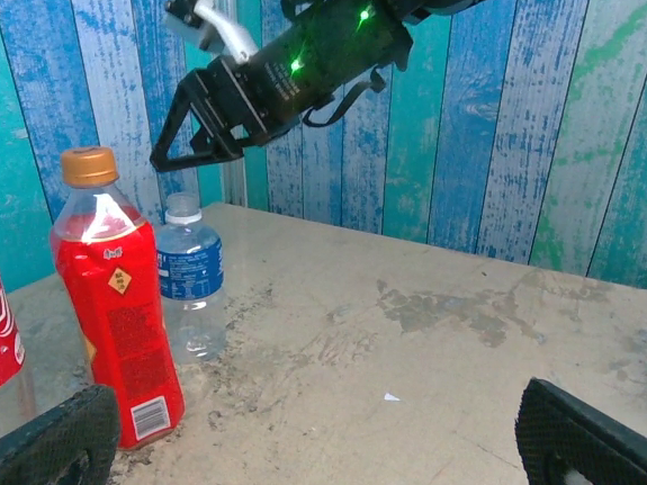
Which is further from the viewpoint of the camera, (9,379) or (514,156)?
(514,156)

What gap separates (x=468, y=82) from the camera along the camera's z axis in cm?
63.7

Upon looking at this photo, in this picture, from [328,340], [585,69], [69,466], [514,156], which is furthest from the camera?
[514,156]

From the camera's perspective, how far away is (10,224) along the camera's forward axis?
0.532m

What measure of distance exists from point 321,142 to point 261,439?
0.557 meters

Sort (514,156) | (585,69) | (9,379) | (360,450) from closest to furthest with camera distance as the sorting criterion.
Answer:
(9,379) < (360,450) < (585,69) < (514,156)

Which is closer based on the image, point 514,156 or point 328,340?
point 328,340

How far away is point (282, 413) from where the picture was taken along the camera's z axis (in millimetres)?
362

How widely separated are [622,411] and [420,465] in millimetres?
195

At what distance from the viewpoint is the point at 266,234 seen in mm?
712

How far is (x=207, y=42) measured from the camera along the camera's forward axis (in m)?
0.336

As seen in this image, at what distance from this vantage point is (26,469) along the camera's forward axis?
0.213ft

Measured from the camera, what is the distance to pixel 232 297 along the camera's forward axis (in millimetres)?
530

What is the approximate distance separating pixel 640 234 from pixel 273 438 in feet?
1.869

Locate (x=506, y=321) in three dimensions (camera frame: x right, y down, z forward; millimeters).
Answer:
(208, 89, 499)

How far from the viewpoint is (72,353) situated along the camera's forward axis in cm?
42.3

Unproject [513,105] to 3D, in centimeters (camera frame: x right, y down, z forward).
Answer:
(26.5, -19.1, 62.1)

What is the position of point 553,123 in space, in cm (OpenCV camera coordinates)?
(31.3, -16.3, 60.7)

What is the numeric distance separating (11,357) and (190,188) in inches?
23.33

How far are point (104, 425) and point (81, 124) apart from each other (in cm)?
61.8

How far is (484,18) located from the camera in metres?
0.601

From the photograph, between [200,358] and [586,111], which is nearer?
[200,358]

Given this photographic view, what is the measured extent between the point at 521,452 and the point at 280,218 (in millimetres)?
703
